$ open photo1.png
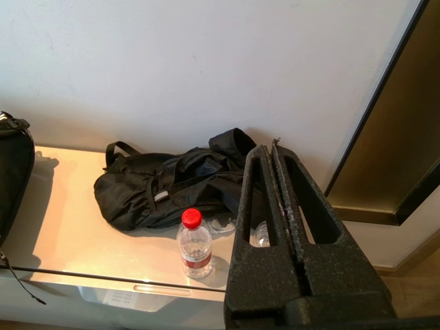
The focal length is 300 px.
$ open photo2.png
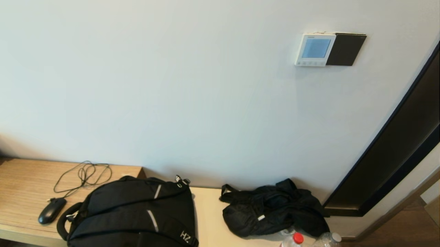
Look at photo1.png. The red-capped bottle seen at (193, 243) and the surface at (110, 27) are 472 mm apart.
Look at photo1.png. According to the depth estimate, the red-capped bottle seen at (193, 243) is 546 mm from the camera.
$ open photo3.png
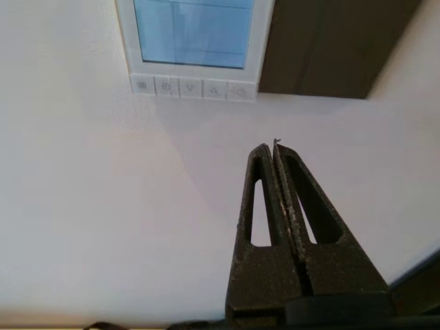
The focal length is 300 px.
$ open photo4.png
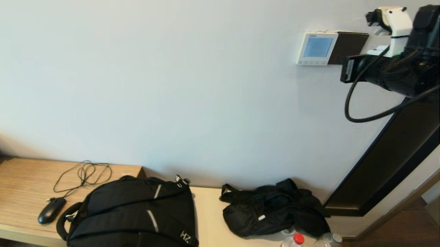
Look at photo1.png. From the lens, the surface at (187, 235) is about 534 mm away.
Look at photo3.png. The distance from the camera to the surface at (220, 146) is 267 mm.
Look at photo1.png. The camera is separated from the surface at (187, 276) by 676 mm.
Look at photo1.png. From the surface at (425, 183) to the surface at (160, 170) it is 851 mm.
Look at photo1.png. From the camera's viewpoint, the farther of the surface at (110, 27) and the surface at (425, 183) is the surface at (425, 183).
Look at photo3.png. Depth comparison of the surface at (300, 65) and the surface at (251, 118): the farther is the surface at (251, 118).
